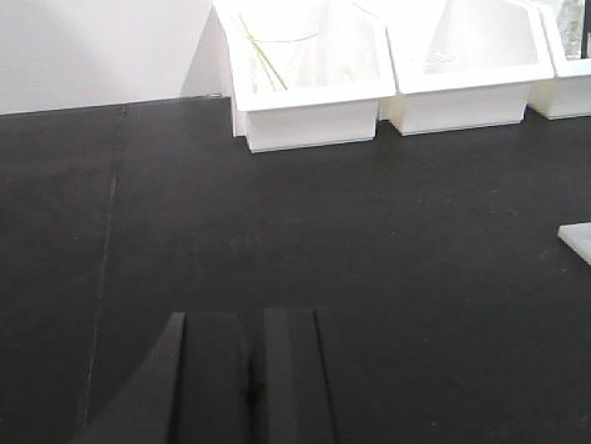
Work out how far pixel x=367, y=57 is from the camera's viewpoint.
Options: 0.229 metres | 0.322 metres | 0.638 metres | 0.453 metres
0.638 metres
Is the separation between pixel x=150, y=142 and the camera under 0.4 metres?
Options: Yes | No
No
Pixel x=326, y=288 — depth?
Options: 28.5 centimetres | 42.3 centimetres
42.3 centimetres
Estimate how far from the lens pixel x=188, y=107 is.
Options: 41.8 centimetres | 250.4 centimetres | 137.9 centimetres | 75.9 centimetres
75.9 centimetres
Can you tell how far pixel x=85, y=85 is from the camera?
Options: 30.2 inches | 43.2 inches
30.2 inches
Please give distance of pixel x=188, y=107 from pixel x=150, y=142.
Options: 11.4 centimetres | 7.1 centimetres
11.4 centimetres
